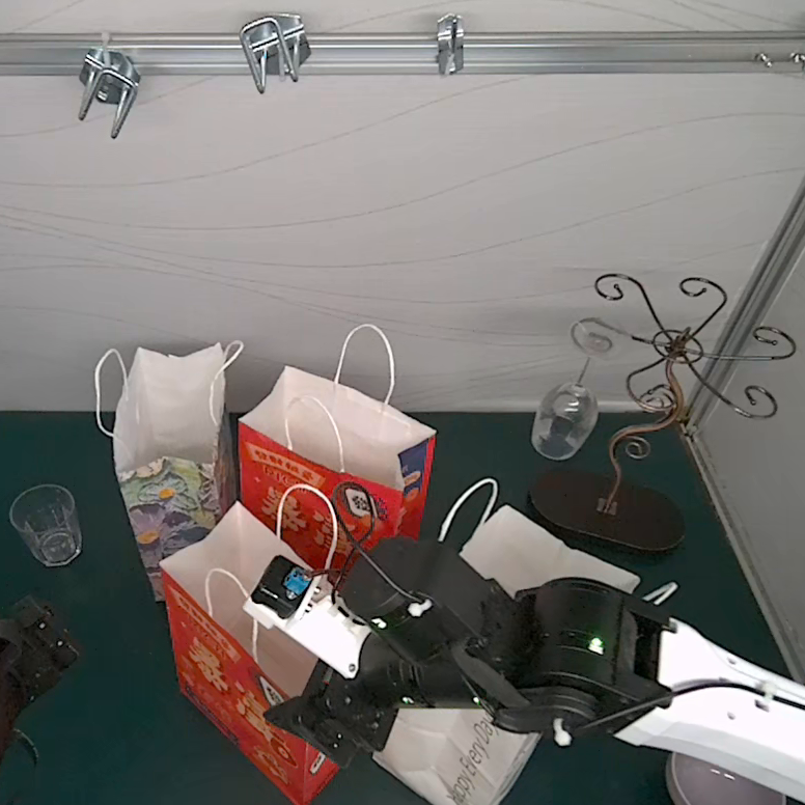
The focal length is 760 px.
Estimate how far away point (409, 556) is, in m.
0.44
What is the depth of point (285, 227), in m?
1.03
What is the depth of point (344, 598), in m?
0.46
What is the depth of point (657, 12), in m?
0.82
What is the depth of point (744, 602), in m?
1.02
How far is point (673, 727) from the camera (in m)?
0.41
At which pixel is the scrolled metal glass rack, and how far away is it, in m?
(634, 517), 1.086 m
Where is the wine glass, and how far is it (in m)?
(564, 421), 0.945 m
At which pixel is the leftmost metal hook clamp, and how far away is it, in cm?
(118, 74), 80.9 cm
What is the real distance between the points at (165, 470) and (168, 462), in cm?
1.3
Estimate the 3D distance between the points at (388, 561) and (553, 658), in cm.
10.6
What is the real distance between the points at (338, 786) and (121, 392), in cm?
51.4
